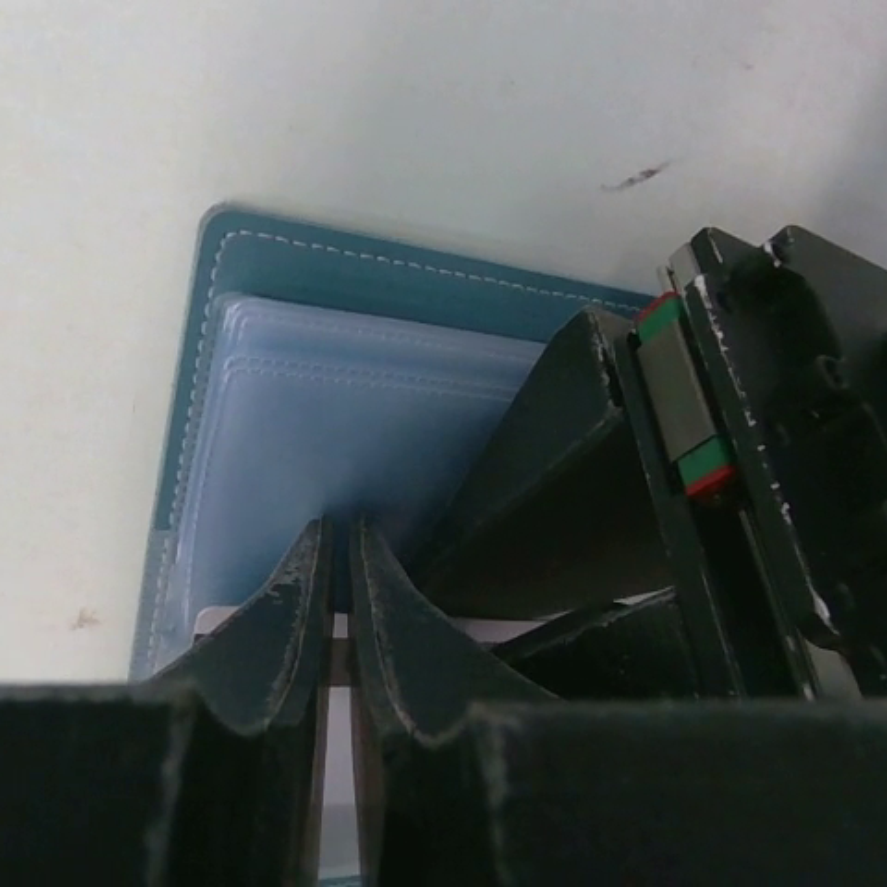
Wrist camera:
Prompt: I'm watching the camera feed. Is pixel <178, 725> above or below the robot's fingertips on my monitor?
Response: Pixel <178, 725> appears below the robot's fingertips in the image.

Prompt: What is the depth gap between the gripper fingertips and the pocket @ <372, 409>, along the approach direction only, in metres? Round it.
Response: It's 0.02 metres.

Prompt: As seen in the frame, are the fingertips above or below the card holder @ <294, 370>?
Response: In the frame, the fingertips are below the card holder @ <294, 370>.

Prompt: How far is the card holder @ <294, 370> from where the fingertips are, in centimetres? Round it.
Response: Around 3 centimetres to the card holder @ <294, 370>.

